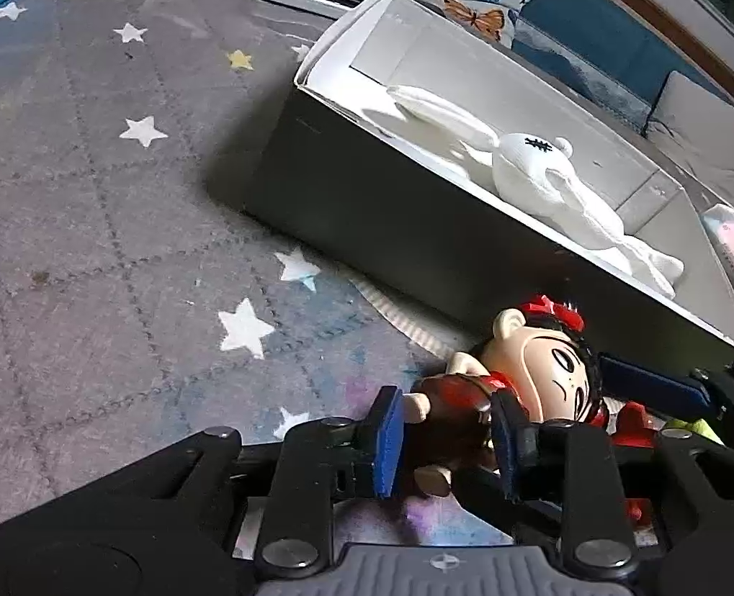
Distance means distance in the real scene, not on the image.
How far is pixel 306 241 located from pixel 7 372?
0.14 meters

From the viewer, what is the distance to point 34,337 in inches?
6.41

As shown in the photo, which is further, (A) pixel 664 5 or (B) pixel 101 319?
(A) pixel 664 5

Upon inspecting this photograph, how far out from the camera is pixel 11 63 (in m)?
0.22

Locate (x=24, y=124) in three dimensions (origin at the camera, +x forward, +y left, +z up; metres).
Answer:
(0.209, 0.168, 0.078)

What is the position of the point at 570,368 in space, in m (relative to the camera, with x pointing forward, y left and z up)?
(0.195, -0.078, -0.028)

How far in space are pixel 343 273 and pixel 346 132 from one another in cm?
7.2

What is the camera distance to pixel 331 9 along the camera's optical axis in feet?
1.33

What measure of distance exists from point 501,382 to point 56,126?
233 mm

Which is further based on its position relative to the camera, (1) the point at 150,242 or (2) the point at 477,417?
(1) the point at 150,242

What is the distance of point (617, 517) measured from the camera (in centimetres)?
6.6

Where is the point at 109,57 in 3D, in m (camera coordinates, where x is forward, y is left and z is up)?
(0.262, 0.155, 0.135)

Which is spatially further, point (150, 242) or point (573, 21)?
point (573, 21)

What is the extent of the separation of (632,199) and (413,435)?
12.55 inches

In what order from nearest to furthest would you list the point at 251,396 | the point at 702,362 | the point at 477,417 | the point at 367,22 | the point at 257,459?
the point at 257,459
the point at 477,417
the point at 251,396
the point at 702,362
the point at 367,22

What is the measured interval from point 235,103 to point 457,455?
229 mm

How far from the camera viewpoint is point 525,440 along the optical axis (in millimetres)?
107

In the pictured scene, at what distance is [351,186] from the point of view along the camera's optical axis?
216 mm

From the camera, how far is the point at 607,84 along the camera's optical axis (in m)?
1.75

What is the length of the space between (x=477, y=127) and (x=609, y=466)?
0.926 ft

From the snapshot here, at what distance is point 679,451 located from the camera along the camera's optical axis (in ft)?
0.27

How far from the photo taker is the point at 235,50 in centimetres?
32.1

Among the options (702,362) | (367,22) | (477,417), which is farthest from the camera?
(367,22)
